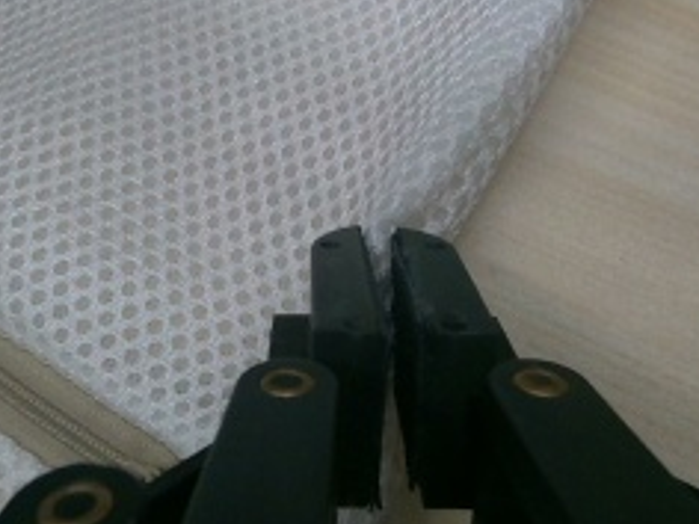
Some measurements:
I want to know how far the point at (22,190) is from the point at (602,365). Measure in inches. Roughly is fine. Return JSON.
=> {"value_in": 5}
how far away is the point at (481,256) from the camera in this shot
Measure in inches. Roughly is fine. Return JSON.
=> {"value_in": 5}
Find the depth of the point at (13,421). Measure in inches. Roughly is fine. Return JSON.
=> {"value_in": 4}
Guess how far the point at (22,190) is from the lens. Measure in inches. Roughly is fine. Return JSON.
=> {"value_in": 5}
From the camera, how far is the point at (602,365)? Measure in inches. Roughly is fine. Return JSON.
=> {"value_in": 5}
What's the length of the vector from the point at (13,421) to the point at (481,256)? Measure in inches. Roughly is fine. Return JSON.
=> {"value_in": 4}
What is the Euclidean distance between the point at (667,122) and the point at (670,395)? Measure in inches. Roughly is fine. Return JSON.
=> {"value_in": 2}
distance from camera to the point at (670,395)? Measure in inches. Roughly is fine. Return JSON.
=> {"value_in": 5}
